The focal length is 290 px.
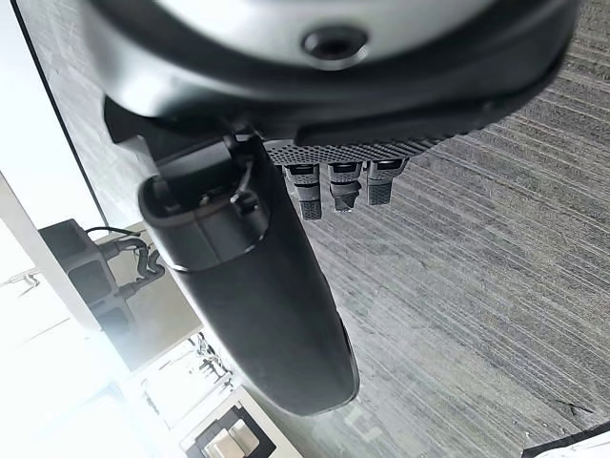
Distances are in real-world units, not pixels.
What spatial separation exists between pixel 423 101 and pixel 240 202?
44 millimetres

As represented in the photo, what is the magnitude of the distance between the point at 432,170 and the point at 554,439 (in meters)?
0.770

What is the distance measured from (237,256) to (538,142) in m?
0.658

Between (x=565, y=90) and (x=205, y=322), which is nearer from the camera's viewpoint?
(x=205, y=322)

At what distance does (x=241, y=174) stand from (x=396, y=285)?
2.996 feet

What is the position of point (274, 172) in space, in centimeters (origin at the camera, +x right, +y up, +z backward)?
(-0.8, 1.7, -7.5)

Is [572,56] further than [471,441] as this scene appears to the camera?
No

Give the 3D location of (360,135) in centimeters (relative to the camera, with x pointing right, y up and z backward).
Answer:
(1.4, 2.5, -6.8)

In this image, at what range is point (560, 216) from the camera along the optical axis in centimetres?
54.7

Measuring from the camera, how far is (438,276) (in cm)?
78.4

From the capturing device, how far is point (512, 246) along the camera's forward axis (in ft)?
2.054

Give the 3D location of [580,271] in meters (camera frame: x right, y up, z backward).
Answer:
(0.537, -0.062, -0.559)

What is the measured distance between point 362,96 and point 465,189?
68.9 centimetres

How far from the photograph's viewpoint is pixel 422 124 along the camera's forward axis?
0.063 m

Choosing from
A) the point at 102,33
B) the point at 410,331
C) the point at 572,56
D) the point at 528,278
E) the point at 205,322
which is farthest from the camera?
the point at 410,331

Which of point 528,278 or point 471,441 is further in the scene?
point 471,441

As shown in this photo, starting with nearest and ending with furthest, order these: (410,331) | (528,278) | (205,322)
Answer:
(205,322), (528,278), (410,331)

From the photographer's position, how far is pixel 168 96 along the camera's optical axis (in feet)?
0.181

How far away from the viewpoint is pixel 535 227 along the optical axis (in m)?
0.583

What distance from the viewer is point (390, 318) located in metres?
1.007

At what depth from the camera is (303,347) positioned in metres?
0.090

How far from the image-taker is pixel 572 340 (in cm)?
61.3
